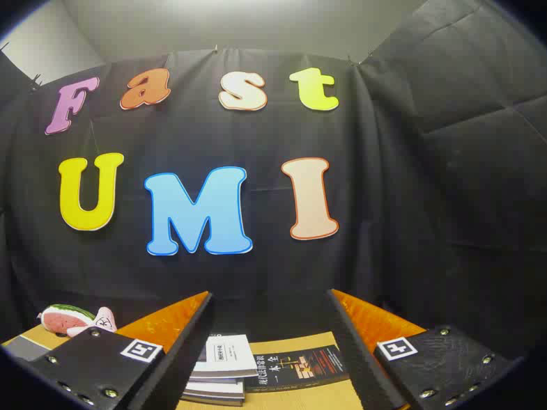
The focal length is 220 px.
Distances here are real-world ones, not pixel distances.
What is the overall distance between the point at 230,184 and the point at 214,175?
59 millimetres

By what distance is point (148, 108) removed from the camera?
1.924 ft

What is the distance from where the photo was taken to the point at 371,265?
2.299ft

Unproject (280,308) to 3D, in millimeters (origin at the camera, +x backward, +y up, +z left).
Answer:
(-670, -392, -23)

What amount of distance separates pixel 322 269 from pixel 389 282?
255mm

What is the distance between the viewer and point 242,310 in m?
0.646

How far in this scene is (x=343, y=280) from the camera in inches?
28.06

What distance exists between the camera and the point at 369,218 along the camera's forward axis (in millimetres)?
705

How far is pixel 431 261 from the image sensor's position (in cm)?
52.4

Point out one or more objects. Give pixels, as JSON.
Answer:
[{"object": "watermelon-slice plush toy", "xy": [70, 320]}, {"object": "dark booklet", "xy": [302, 368]}]

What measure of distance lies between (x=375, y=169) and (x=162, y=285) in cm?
80.9

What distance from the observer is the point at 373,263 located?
700 mm

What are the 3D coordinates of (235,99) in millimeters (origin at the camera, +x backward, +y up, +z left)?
(-640, 390, 124)

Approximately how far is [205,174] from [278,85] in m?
0.428

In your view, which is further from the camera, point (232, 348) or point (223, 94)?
point (223, 94)

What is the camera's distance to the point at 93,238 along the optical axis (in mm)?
542

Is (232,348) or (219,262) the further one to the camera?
(219,262)

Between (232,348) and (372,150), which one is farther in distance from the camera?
(372,150)
